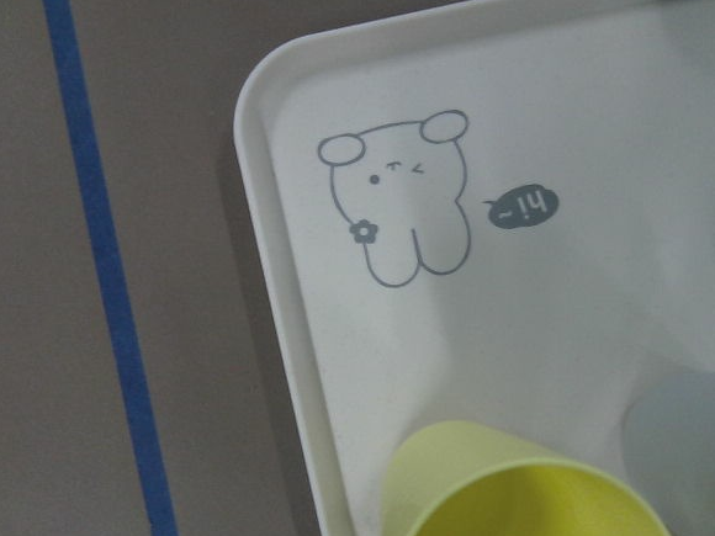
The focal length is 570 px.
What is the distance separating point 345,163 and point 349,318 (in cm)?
6.0

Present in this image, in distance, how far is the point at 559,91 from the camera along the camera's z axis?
0.230 m

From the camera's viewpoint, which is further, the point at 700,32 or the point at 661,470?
the point at 700,32

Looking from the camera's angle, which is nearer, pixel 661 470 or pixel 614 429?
pixel 661 470

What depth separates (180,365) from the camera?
0.716ft

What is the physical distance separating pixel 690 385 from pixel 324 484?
14.3 cm

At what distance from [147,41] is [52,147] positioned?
5.5cm

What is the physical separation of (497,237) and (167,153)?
132 millimetres

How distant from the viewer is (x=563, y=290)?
22.8 centimetres

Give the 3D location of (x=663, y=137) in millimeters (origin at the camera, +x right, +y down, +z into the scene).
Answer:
(123, -52, 232)

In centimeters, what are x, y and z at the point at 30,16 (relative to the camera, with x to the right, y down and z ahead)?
(-12.6, -9.7, 21.9)

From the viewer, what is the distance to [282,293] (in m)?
0.219

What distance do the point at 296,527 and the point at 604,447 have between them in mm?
125

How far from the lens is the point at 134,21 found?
222mm

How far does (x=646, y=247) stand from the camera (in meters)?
0.230

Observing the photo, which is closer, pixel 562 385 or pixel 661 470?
pixel 661 470

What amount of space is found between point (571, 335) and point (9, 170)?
8.92 inches

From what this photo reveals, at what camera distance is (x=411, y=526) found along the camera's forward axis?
6.57 inches

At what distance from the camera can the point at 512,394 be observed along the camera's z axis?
0.737ft

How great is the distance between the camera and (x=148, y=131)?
8.68 inches

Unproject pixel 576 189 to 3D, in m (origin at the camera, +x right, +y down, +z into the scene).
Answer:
(0.087, -0.031, 0.229)
